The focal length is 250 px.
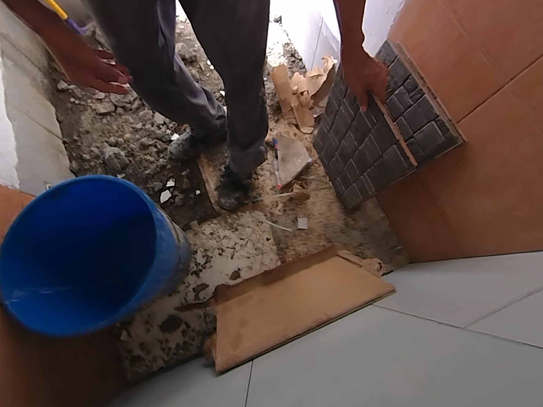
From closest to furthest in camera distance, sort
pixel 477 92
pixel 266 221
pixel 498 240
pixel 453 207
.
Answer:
1. pixel 477 92
2. pixel 498 240
3. pixel 453 207
4. pixel 266 221

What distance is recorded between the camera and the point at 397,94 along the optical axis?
2.028 ft

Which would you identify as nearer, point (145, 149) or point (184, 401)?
point (184, 401)

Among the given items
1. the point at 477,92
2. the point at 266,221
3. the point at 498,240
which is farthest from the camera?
the point at 266,221

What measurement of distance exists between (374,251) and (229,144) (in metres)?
0.631

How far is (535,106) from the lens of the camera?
40.3 cm

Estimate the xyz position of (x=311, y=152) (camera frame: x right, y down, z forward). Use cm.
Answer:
(16.2, -20.4, 99.1)

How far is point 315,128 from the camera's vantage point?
1.023 metres

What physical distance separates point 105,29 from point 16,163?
0.480m

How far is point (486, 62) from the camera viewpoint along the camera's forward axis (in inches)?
17.57

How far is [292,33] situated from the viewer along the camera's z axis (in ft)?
3.708

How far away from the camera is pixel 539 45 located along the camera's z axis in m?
0.370

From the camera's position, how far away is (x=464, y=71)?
49.1 centimetres

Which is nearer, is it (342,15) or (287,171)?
(342,15)

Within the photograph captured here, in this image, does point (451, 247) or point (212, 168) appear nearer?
point (451, 247)

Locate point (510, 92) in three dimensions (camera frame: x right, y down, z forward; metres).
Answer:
(0.418, -0.193, 0.428)

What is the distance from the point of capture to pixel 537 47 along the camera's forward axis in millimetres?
373

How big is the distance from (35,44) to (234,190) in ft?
3.227

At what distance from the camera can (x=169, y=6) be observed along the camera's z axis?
0.529 metres

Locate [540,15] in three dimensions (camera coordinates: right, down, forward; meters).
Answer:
(0.391, -0.273, 0.356)

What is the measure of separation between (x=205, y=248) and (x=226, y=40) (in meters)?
0.630

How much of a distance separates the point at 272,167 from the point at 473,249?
0.664m

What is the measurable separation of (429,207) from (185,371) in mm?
852
